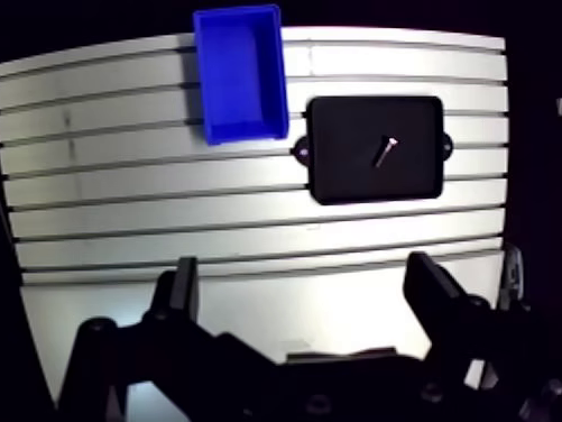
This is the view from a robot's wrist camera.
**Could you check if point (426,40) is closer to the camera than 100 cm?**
yes

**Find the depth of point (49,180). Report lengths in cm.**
Somewhere near 55.8 cm.

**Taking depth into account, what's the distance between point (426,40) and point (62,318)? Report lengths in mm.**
700 mm

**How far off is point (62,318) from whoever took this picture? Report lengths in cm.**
Maybe 59.6 cm.

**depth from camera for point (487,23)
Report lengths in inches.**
I'd estimate 58.8 in.

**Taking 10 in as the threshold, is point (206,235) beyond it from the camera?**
yes

